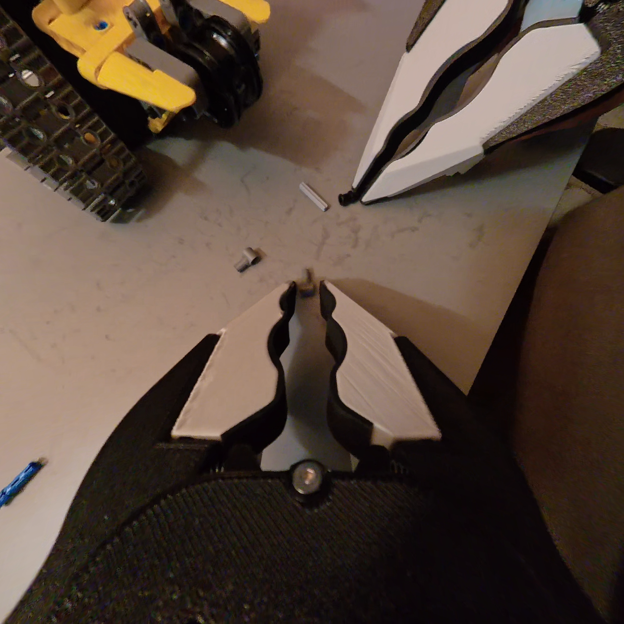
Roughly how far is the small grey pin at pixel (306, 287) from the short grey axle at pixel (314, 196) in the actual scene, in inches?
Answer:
Estimated: 2.3 in.
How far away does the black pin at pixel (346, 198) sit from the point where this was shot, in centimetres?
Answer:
It's 16.4 cm away.
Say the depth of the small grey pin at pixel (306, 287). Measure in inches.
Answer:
Estimated at 6.0 in.
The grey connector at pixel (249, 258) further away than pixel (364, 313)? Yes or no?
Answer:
Yes.
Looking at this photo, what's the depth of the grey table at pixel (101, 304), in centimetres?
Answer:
It's about 15.2 cm away.
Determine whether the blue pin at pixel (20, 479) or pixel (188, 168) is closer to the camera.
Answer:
The blue pin at pixel (20, 479), by the look of it.
